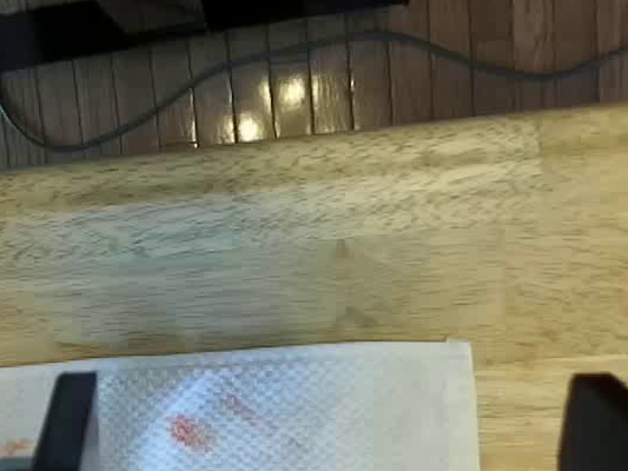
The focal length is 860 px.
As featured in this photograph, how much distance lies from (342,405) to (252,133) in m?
0.940

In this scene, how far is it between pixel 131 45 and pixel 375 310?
3.061 feet

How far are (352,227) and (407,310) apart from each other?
46mm

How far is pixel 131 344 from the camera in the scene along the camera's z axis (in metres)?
0.401

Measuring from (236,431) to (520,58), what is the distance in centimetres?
103.7

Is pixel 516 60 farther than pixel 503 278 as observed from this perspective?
Yes

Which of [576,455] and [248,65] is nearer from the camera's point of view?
[576,455]

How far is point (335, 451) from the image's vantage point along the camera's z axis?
0.412 meters

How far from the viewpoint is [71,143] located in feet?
4.243

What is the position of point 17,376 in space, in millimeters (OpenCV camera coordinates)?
(-142, 67, 396)

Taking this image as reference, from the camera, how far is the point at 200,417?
40.5 centimetres

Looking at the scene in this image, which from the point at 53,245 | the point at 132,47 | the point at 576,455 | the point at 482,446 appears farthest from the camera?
the point at 132,47

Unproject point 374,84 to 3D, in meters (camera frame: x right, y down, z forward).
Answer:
(0.083, -0.220, 1.320)

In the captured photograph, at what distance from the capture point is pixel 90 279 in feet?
1.302

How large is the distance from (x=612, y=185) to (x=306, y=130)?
3.051 ft

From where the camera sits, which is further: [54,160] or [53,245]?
[54,160]

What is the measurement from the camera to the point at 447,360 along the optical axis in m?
0.413

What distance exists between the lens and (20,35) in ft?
3.865

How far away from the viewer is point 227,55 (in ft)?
4.268

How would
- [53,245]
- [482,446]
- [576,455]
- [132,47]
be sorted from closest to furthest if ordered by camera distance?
[576,455]
[53,245]
[482,446]
[132,47]

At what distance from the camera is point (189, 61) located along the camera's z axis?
1.297m

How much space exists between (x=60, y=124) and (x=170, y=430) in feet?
3.203

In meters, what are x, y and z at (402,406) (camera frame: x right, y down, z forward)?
(0.041, 0.081, 0.413)
